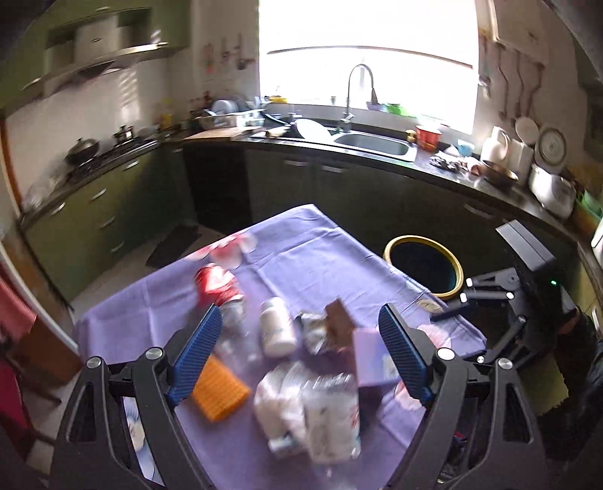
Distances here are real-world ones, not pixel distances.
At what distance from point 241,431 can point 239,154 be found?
1191 mm

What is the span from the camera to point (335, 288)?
0.432m

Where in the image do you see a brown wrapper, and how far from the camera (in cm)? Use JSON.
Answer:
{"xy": [337, 319], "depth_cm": 31.3}

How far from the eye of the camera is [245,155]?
112.0 centimetres

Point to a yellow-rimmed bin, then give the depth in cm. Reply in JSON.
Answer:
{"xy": [424, 266], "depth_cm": 64.6}

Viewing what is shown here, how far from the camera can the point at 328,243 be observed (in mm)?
531

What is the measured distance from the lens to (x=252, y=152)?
1086 millimetres

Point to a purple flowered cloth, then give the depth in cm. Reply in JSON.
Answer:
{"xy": [309, 245], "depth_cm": 52.8}

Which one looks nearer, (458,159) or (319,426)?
(319,426)

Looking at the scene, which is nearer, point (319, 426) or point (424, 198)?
point (319, 426)

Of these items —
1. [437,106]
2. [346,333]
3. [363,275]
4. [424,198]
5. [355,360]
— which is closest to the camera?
[355,360]

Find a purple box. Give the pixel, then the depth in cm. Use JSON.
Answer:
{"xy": [371, 358], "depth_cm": 24.2}

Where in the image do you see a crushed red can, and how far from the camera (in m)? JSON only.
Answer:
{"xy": [215, 283], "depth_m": 0.365}

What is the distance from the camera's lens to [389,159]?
0.810 meters

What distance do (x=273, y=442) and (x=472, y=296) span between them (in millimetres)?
295

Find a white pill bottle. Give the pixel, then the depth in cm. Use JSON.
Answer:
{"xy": [277, 328], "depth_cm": 31.4}

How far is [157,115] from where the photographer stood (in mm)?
1675

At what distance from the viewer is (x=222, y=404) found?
0.783 feet

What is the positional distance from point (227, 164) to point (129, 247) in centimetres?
106.6

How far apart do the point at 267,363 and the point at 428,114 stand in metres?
1.437

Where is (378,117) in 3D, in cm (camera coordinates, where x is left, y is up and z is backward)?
(-47.6, 77.5, -117.5)

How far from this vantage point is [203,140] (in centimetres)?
116.4

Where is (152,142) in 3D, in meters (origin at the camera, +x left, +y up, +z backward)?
(1.129, 0.800, -1.388)
